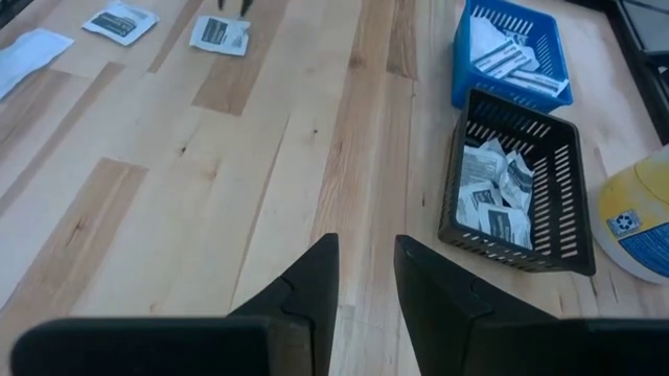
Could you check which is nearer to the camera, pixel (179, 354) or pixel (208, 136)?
pixel (179, 354)
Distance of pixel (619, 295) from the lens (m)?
0.291 meters
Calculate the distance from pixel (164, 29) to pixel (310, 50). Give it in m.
0.151 meters
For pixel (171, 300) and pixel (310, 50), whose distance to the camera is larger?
pixel (310, 50)
